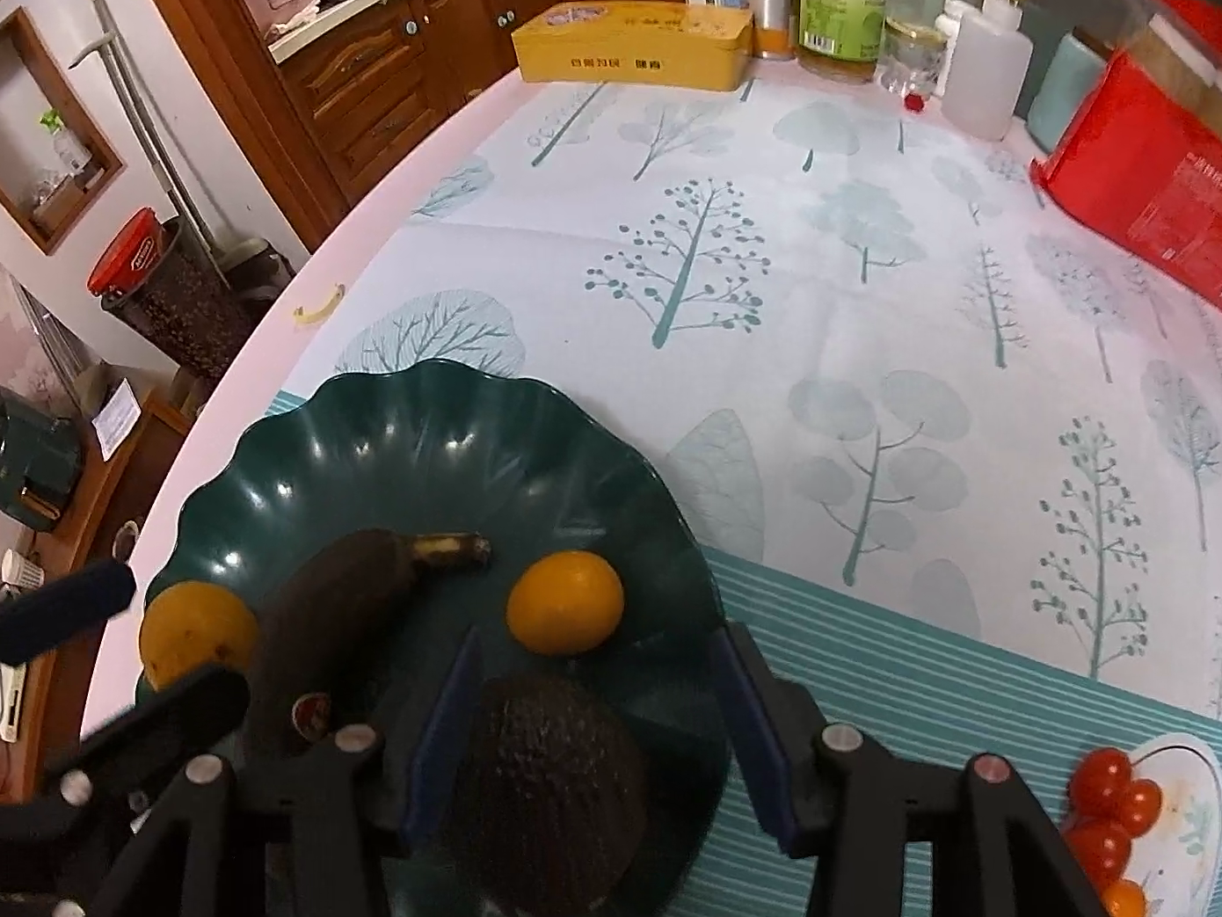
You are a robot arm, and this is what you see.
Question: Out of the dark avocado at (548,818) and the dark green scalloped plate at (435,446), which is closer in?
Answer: dark avocado

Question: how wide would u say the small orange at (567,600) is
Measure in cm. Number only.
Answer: 3.4

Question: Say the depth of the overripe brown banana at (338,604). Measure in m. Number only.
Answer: 0.156

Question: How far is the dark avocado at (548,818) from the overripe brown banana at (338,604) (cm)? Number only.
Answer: 9.5

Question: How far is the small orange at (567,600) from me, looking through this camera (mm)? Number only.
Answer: 150

